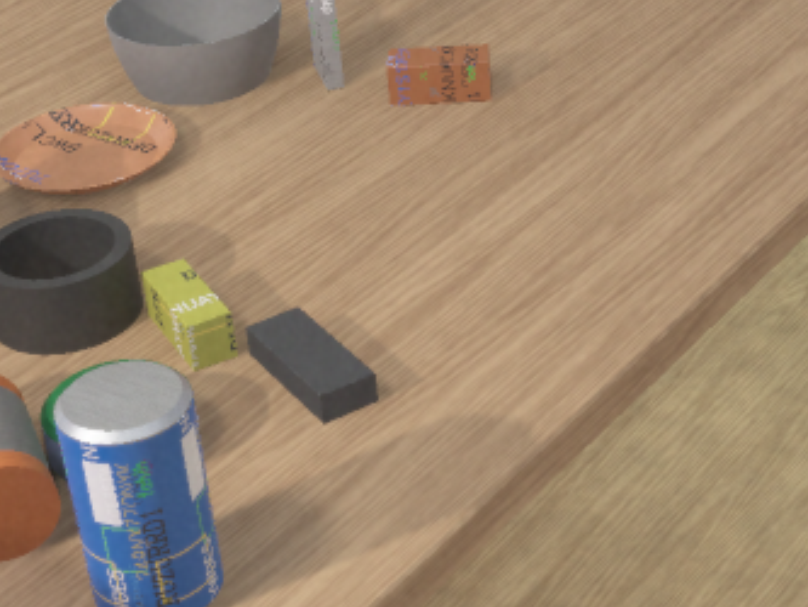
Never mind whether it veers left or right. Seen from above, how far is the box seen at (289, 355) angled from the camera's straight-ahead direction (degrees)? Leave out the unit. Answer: 29
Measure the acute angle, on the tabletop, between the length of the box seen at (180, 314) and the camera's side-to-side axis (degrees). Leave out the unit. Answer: 62
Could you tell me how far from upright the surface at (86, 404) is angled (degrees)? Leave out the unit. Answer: 90
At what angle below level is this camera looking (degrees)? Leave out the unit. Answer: 32
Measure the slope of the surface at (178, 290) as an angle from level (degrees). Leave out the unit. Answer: 1
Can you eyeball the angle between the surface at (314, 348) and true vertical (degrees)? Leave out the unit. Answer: 90
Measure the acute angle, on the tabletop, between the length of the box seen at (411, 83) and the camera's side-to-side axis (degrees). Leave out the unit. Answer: 3
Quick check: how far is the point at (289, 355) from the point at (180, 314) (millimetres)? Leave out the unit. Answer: 75
